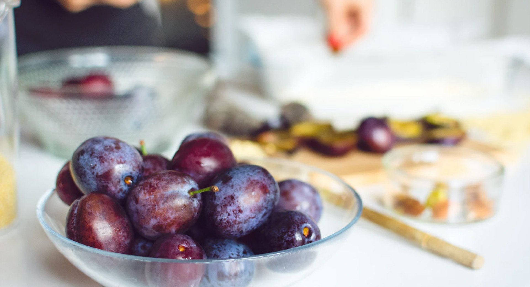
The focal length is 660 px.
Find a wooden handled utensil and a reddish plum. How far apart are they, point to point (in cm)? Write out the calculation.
Wooden handled utensil: pixel (425, 240), depth ≈ 48.7 cm
Reddish plum: pixel (164, 204), depth ≈ 38.8 cm
Offset in the image plane ≈ 18.3 cm
Depth offset = 48.7 - 38.8 = 9.9 cm
Total distance = √(offset in the image plane² + depth offset²) = √(18.3² + 9.9²) = 20.8 cm
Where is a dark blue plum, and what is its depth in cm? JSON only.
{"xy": [240, 201], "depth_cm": 39.8}
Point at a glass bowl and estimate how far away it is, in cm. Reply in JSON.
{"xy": [130, 100], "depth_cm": 66.0}
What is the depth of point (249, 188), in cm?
40.2
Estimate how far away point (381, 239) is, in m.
0.509
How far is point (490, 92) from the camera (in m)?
0.958
